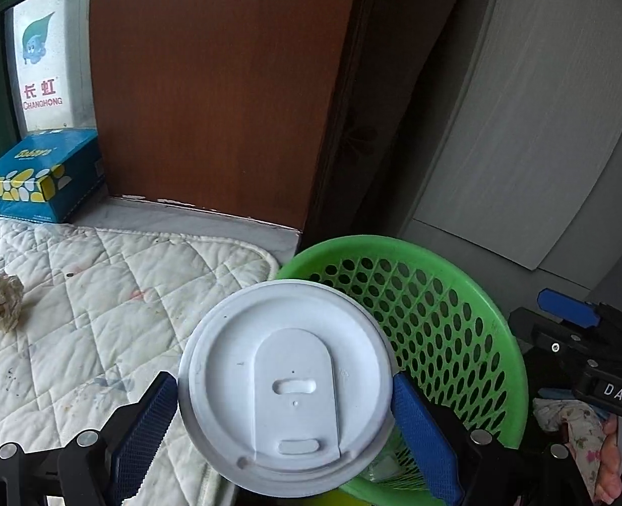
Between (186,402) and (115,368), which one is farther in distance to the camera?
(115,368)

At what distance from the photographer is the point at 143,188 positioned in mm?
380

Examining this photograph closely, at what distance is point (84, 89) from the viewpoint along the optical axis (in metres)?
0.639

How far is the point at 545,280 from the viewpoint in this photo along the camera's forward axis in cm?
65.0

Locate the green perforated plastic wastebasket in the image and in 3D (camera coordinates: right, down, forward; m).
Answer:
(474, 303), at (0.186, 0.051, 0.314)

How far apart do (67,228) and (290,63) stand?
0.341m

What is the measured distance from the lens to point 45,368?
19.4 centimetres

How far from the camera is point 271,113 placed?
30.0cm

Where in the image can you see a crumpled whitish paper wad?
[0,300]

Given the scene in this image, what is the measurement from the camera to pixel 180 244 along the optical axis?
0.334m

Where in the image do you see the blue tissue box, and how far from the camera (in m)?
(43,174), 0.279 m

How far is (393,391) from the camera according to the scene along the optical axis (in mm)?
108

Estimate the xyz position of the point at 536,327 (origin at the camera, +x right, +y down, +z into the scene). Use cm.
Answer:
(13.6, 3.8, 14.6)

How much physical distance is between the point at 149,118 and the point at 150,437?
1.154ft

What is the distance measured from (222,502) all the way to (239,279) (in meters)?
0.213

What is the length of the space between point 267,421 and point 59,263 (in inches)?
13.58

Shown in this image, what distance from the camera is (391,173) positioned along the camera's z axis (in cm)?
69.4

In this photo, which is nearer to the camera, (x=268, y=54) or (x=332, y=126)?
(x=268, y=54)

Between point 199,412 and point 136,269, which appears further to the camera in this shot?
point 136,269

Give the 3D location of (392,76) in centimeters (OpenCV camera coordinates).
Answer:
(16.2, -34.1, 51.4)

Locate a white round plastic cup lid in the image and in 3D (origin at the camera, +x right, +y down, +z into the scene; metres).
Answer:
[287,389], at (-0.008, 0.048, 0.103)
